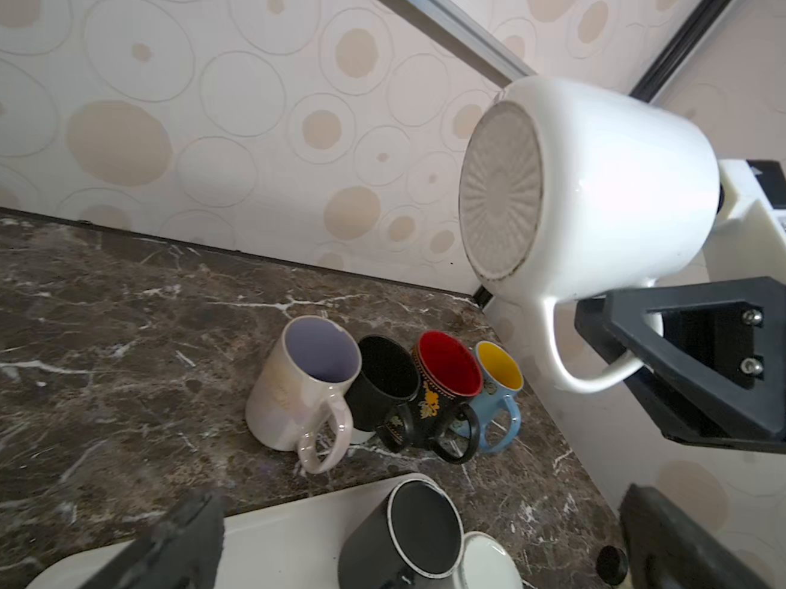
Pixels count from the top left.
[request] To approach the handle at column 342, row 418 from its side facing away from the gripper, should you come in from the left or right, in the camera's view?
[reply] left
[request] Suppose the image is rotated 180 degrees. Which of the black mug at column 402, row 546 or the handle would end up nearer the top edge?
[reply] the black mug
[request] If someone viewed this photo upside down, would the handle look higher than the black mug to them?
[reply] no
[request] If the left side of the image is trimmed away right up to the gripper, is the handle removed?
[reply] yes
